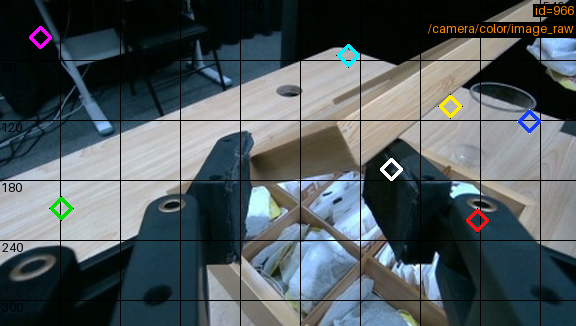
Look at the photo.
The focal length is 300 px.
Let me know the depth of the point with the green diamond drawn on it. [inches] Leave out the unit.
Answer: 13.6
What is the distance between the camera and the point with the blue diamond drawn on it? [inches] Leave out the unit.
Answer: 19.1
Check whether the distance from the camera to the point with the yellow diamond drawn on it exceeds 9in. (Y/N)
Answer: Y
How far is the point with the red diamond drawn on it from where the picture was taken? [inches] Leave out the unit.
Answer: 2.6
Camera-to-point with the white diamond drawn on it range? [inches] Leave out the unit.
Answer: 3.4
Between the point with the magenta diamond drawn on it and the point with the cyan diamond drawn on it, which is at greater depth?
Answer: point with the magenta diamond drawn on it
